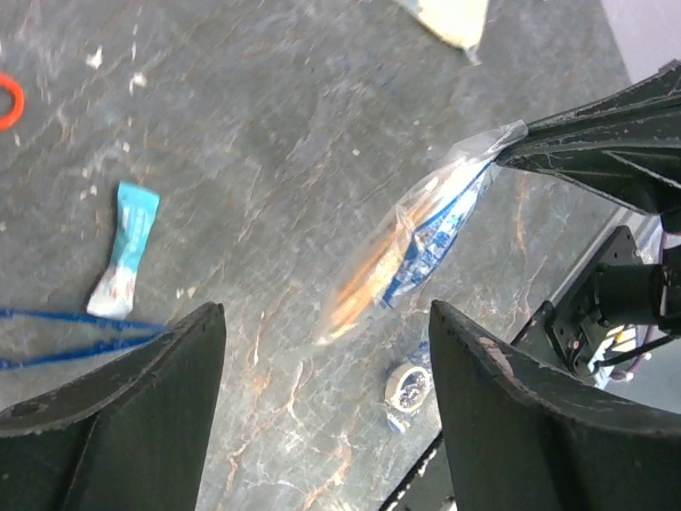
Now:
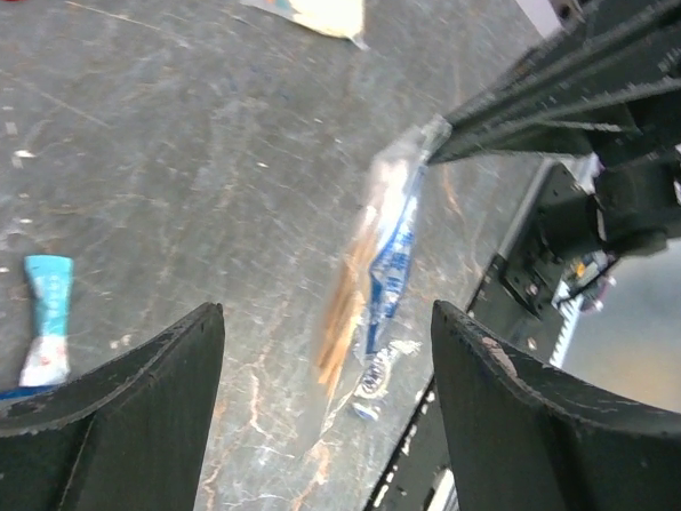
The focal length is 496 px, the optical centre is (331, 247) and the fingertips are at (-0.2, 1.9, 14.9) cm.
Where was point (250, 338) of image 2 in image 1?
[305, 322]
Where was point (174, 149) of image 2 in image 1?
[278, 114]
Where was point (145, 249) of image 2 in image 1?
[229, 207]
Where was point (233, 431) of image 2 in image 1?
[269, 410]
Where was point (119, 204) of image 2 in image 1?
[215, 154]
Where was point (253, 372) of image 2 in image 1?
[301, 356]
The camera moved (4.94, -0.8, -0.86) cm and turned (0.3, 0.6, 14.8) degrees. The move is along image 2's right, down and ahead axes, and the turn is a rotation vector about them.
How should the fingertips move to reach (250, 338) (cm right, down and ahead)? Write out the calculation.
Same point in image 1: (305, 322)
Lens distortion: small
With the camera's turn undone = (305, 322) rotated by (-0.3, -0.6, -14.8) degrees = (320, 329)
Disparity in x = 320 - 250 = 70 px
Pixels from centre = 320 - 331 = -11 px
Depth = (focal length × move right - pixels from centre × move ahead) / disparity = (496 × 4.94 - (-11) × (-0.86)) / 70 = (2450.24 - 9.46) / 70 = 2440.78 / 70 = 34.9 cm
Right of the camera = (x - centre x) × depth / focal length = (250 - 331) × 34.9 / 496 = -5.7 cm
Down from the camera = (y - centre y) × depth / focal length = (338 - 247) × 34.9 / 496 = 6.4 cm
From the fingertips = (right, down, depth) - fingertips = (-5.7, 6.4, 34.9) - (-0.2, 1.9, 14.9) = (-5.5, 4.5, 20.0) cm
Would closing now pinch that exact spot? no
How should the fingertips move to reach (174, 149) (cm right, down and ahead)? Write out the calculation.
Same point in image 1: (278, 114)
Lens distortion: small
With the camera's turn undone = (278, 114) rotated by (-0.3, -0.6, -14.8) degrees = (241, 135)
Disparity in x = 241 - 174 = 67 px
Pixels from centre = 241 - 331 = -90 px
Depth = (focal length × move right - pixels from centre × move ahead) / disparity = (496 × 4.94 - (-90) × (-0.86)) / 67 = (2450.24 - 77.4) / 67 = 2372.84 / 67 = 35.4 cm
Right of the camera = (x - centre x) × depth / focal length = (174 - 331) × 35.4 / 496 = -11.2 cm
Down from the camera = (y - centre y) × depth / focal length = (149 - 247) × 35.4 / 496 = -7.0 cm
From the fingertips = (right, down, depth) - fingertips = (-11.2, -7.0, 35.4) - (-0.2, 1.9, 14.9) = (-11.0, -8.9, 20.5) cm
Would closing now pinch that exact spot? no
